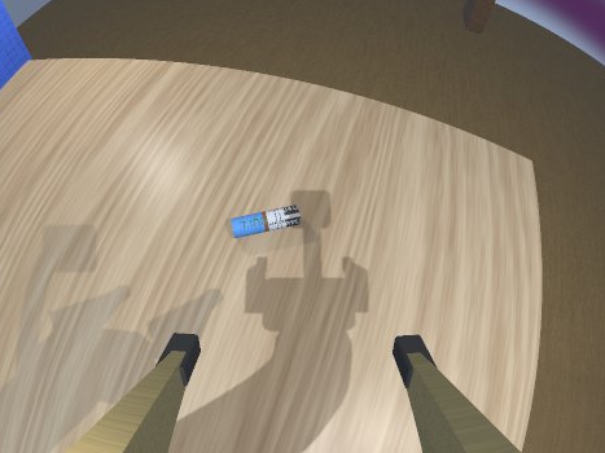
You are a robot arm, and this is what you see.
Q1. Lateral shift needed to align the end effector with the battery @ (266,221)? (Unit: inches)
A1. The off-center distance of the battery @ (266,221) from the gripper centerline is 1.2 in to the left.

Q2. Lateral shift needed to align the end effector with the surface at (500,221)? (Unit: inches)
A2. The off-center distance of the surface at (500,221) from the gripper centerline is 10.3 in to the right.

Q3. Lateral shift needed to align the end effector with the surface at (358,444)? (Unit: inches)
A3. The off-center distance of the surface at (358,444) from the gripper centerline is 2.3 in to the right.

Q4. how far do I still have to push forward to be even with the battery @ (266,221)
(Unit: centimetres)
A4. Moving straight along its axis, the tool tip reaches the level of the battery @ (266,221) after 23.4 cm.

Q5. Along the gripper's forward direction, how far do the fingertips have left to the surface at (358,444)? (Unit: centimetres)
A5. Moving straight along its axis, the tool tip reaches the level of the surface at (358,444) after 10.0 cm.

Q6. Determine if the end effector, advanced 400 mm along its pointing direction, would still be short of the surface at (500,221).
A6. no

